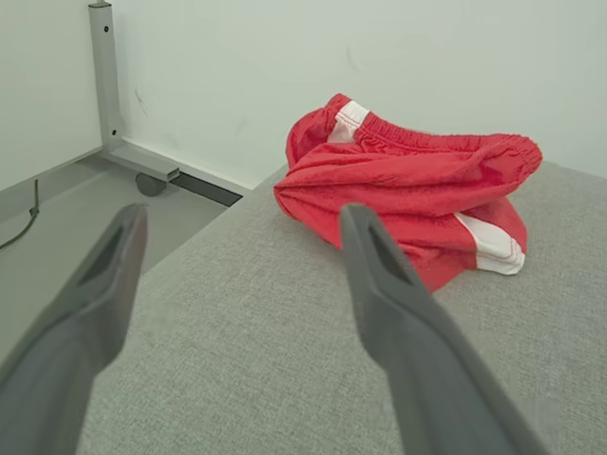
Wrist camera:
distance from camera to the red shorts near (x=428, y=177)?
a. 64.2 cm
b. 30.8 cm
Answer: b
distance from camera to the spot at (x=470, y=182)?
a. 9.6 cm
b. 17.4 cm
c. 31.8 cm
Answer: c
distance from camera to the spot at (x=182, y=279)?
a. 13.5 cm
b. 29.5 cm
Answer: b
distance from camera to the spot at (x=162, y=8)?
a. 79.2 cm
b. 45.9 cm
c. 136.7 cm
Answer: a
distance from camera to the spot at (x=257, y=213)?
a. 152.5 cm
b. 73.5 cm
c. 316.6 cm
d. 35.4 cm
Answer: d
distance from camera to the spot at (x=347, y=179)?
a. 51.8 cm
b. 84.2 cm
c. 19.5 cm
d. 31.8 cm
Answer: d
